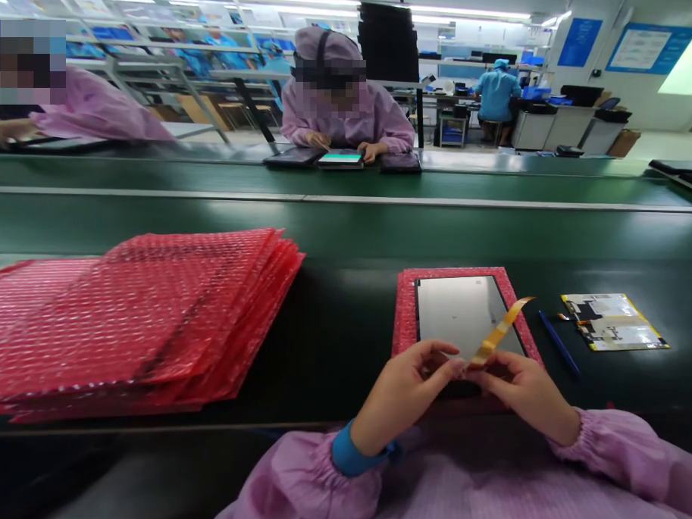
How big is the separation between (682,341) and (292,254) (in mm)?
1542

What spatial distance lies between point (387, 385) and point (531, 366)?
0.15 meters

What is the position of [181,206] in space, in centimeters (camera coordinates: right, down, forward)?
(-64.4, -30.3, 142.3)

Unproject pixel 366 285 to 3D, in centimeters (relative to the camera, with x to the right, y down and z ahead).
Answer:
(11.0, 17.9, 132.6)

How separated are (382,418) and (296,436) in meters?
0.12

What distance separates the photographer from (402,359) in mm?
249

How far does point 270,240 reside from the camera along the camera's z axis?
462 mm

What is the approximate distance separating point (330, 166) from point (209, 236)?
64.7 cm

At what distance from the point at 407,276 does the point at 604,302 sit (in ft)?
1.21

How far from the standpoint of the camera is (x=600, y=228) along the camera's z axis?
2.213 ft

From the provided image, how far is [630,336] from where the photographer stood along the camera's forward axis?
9.31 inches

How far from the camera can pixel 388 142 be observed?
1.08m

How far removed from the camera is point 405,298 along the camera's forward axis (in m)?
0.41

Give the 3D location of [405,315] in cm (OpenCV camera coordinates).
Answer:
(8.9, 11.9, 37.8)

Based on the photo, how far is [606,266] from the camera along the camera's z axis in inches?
29.03

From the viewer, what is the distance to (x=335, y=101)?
1.01m

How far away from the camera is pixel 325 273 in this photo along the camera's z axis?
1.35 m

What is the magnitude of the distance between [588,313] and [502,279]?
16.2 centimetres
